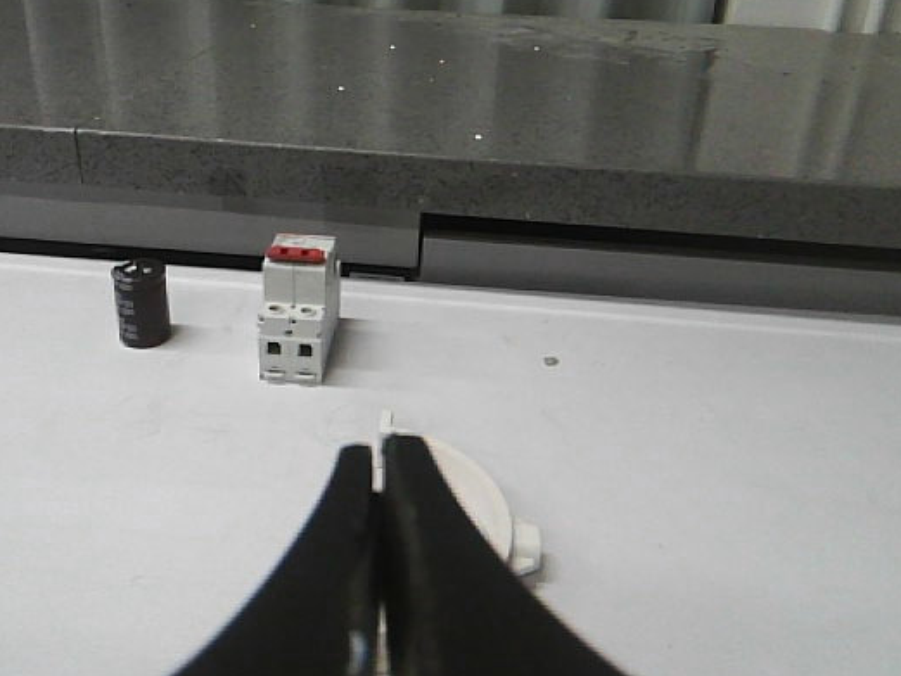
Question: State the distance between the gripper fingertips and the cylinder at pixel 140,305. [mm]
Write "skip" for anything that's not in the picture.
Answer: 407 mm

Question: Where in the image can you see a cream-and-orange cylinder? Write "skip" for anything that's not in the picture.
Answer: skip

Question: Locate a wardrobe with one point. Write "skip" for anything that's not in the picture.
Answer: skip

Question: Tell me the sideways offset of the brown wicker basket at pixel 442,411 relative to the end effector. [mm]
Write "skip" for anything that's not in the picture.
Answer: skip

